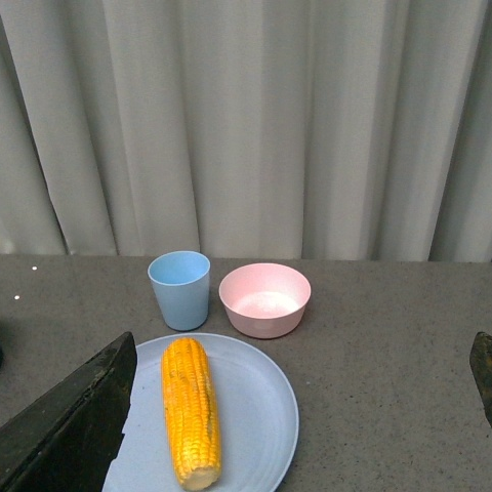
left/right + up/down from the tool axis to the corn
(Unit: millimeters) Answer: left by 76 millimeters / down by 240 millimeters
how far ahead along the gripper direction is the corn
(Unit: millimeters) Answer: 188 millimeters
